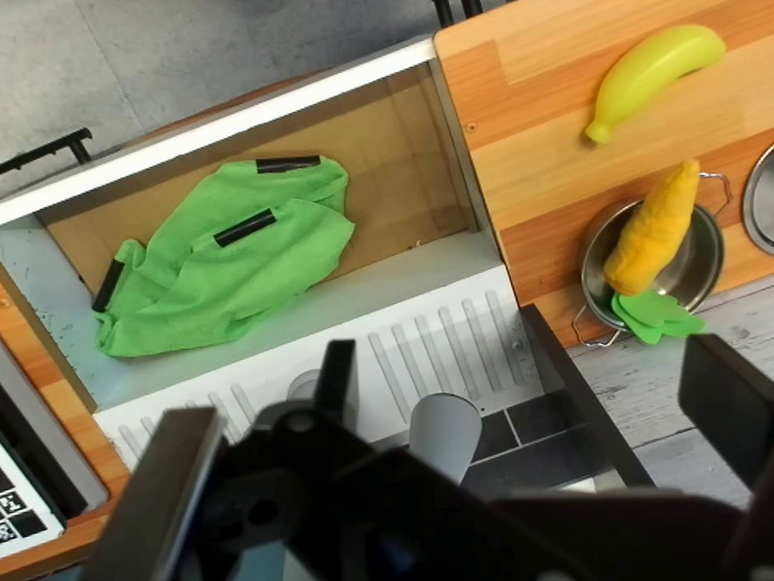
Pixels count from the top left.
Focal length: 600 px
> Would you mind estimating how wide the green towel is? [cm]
11.1
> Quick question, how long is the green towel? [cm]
25.0
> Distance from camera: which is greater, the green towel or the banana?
green towel
